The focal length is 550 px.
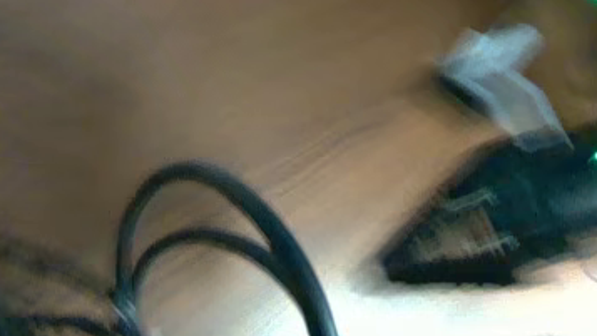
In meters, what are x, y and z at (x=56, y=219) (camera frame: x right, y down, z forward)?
(-0.141, 0.031, 0.331)

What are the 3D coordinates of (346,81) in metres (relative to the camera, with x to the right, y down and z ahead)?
(0.047, -0.082, 0.518)

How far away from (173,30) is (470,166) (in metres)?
0.27

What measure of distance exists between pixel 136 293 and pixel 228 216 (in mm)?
85

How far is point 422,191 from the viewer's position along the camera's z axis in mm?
534

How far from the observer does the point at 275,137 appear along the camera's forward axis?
0.45m

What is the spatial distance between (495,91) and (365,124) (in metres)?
0.23

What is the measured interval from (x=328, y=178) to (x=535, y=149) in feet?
0.77

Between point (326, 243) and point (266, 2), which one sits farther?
point (266, 2)

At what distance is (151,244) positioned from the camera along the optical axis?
0.36m

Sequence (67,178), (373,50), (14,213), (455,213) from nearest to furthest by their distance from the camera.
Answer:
(455,213) → (14,213) → (67,178) → (373,50)

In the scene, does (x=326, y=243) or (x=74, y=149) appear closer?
(x=74, y=149)

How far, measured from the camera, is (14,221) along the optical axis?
0.32 m

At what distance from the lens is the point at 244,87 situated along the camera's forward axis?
443 millimetres

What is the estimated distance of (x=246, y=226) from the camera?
40.3 cm

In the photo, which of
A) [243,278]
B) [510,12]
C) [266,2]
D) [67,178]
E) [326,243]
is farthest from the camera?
[510,12]

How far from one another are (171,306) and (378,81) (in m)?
0.31

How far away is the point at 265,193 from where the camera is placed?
42.2 cm

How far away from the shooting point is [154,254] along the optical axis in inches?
14.05

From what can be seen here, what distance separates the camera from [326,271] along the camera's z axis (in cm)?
43.4

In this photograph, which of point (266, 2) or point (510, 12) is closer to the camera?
point (266, 2)

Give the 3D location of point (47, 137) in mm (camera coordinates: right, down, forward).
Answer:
(-150, -18, 343)

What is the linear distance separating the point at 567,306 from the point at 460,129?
0.26 metres
